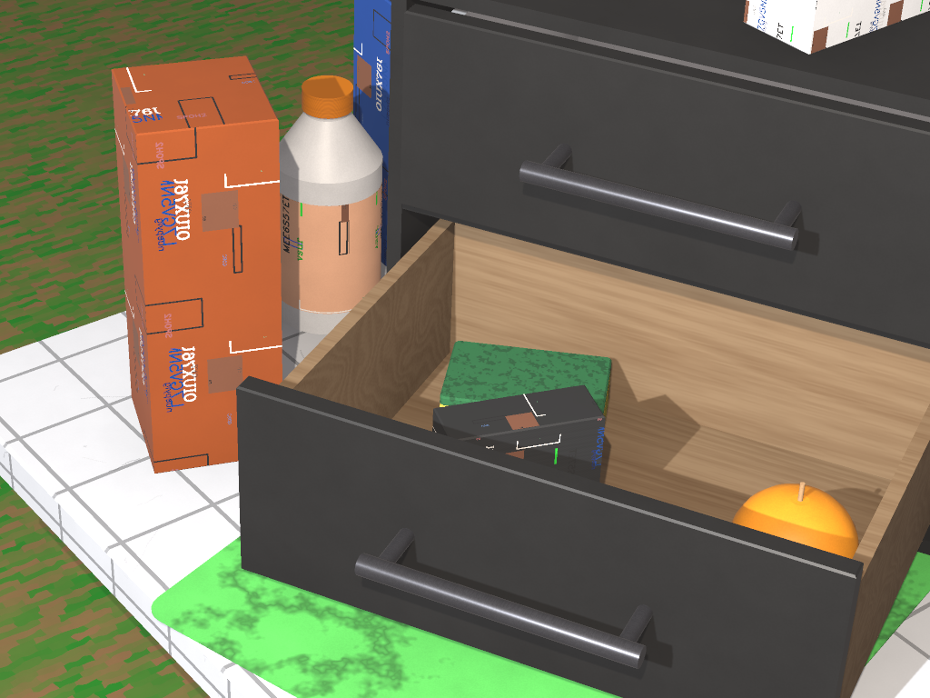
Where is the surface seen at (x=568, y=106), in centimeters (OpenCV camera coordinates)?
(5.2, -12.2, 107.4)

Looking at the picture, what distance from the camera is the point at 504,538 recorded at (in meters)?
0.996

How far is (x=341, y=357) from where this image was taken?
110.6 cm

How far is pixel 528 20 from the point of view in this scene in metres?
1.073

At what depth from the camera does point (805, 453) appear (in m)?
1.181

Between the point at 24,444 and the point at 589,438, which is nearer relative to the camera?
the point at 589,438

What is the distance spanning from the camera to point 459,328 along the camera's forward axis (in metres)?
1.243

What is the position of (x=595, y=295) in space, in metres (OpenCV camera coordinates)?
(0.073, -0.030, 1.189)

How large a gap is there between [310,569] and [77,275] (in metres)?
1.698

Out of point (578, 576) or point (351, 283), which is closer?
point (578, 576)

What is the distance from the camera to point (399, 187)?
1.159 metres

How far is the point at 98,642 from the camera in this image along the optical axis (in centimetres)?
212.5

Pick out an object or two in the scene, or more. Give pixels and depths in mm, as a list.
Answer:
- box (197, 250): 1096 mm

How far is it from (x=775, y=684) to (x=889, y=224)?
0.757 ft

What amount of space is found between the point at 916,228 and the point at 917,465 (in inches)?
4.51

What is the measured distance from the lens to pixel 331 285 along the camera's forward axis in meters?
1.269

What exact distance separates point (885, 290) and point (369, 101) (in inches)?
15.62

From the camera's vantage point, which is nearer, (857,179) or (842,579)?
(842,579)
